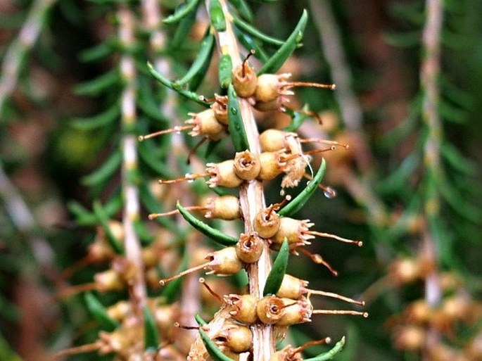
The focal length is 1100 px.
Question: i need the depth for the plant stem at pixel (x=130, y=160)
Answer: 0.249 m.

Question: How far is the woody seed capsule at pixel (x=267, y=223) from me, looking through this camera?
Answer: 0.173 m.

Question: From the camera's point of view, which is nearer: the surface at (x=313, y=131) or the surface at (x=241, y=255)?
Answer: The surface at (x=241, y=255).

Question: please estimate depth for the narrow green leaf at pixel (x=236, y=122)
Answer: 0.175 m.

